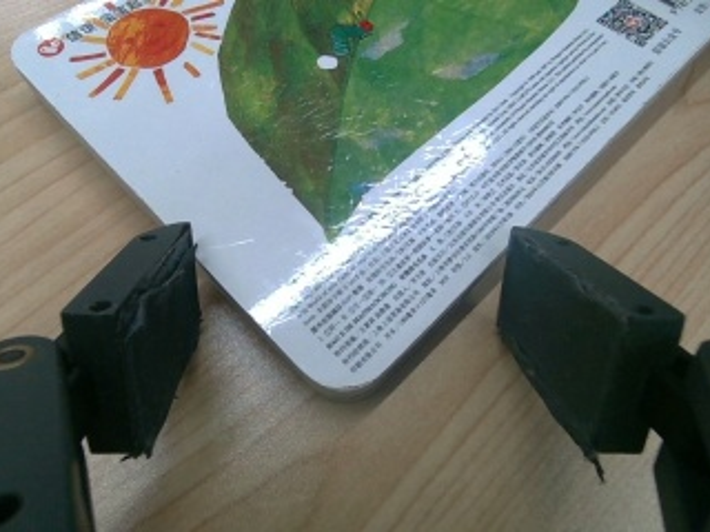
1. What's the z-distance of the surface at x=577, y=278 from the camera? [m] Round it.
0.08 metres
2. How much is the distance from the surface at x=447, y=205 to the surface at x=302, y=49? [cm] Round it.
6 centimetres
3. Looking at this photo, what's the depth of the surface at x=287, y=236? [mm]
101 millimetres
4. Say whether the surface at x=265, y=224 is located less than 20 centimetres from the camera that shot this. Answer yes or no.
yes
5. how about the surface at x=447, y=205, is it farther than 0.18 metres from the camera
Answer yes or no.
no
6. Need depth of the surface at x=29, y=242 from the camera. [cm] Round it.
11 centimetres
